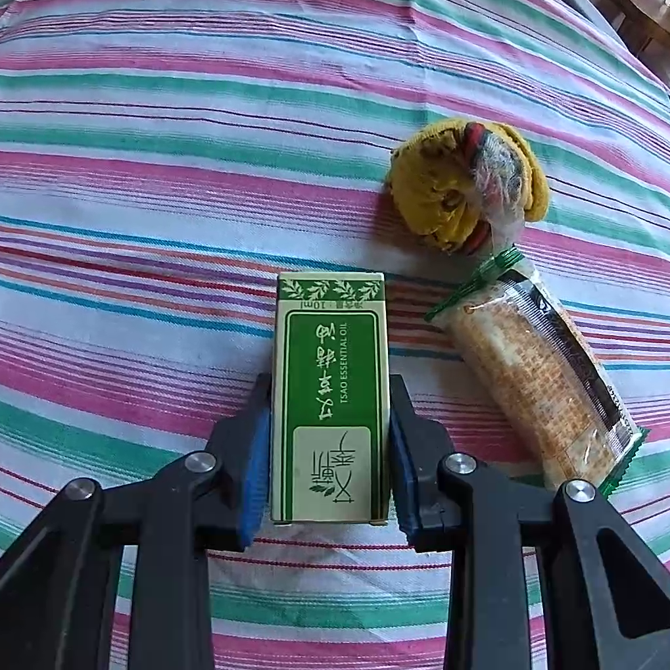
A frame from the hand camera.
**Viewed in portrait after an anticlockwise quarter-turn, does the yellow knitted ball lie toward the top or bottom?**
top

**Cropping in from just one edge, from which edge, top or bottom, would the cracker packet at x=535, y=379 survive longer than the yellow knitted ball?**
top

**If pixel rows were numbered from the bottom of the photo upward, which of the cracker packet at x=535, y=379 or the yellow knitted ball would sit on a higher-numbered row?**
the yellow knitted ball

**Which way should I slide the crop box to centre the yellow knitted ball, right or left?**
right

